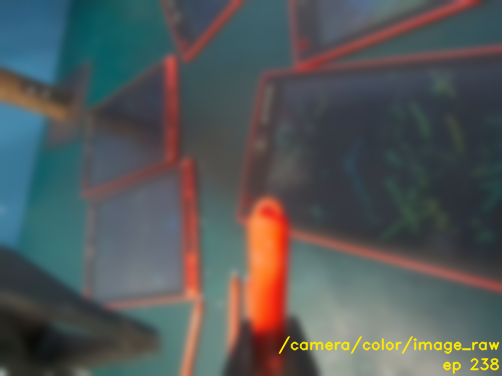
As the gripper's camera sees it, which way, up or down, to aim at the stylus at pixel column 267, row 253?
Camera frame says up.
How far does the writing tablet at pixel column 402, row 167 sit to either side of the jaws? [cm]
10.1cm to the right, more or less.
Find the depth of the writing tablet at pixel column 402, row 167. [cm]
21.7cm.
